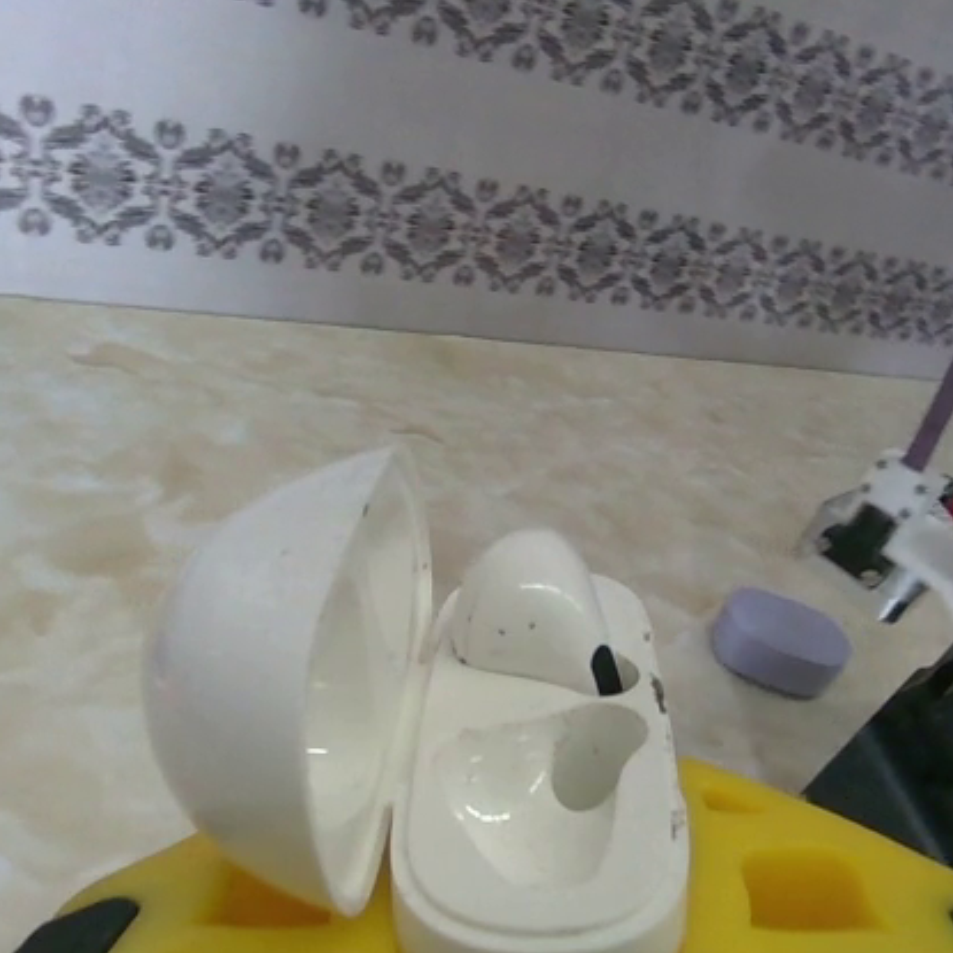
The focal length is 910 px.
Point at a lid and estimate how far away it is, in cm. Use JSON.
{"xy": [285, 653], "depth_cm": 5.6}
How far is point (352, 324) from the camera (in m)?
0.562
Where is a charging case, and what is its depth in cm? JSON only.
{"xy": [527, 859], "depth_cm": 6.1}
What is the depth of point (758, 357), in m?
0.723
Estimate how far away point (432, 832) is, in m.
0.060
